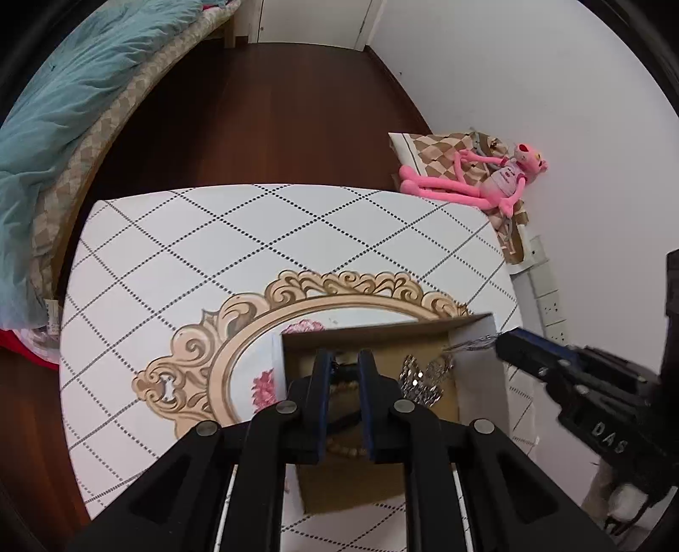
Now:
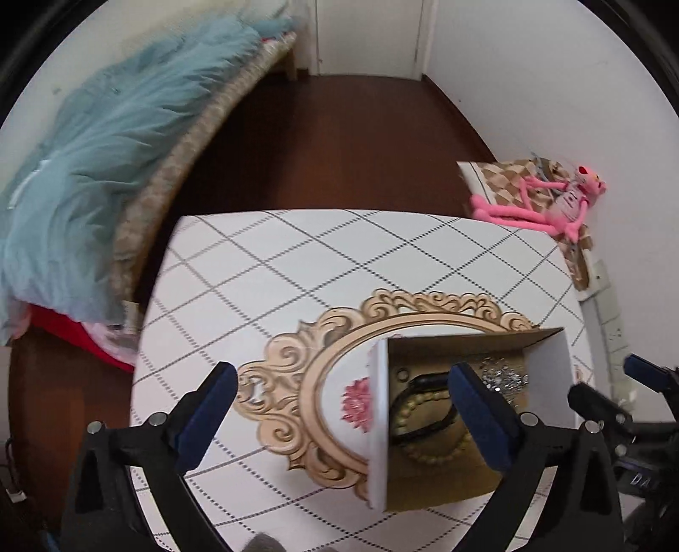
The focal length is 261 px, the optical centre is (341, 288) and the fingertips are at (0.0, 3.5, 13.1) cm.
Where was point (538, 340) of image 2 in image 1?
[464, 324]
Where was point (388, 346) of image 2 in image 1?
[282, 338]
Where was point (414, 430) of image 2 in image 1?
[332, 422]
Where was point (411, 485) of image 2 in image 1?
[336, 480]
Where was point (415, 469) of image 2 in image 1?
[338, 463]
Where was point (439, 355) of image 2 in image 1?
[352, 342]
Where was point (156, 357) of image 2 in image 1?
[74, 360]
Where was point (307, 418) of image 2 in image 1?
[219, 414]
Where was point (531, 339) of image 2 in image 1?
[457, 323]
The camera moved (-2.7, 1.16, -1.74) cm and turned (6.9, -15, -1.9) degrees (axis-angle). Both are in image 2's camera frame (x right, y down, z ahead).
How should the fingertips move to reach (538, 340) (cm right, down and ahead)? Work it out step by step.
Match in image 1: (464, 324)
Lens distortion: too large to triangulate
Depth ≈ 19.9 cm
Right of the camera ≈ 19.4 cm
Down from the camera ≈ 5.2 cm
From the fingertips = (right, down, depth) - fingertips = (19.4, 5.2, 19.9) - (0.0, 3.5, 13.1) = (19.4, 1.7, 6.8) cm
Would closing now pinch that exact spot? no
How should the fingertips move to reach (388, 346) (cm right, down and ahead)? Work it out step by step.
Match in image 1: (282, 338)
Lens distortion: too large to triangulate
Depth ≈ 18.6 cm
Right of the camera ≈ 3.4 cm
Down from the camera ≈ 4.3 cm
From the fingertips = (right, down, depth) - fingertips = (3.4, 4.3, 18.6) - (0.0, 3.5, 13.1) = (3.4, 0.8, 5.5) cm
Would closing now pinch that exact spot? no
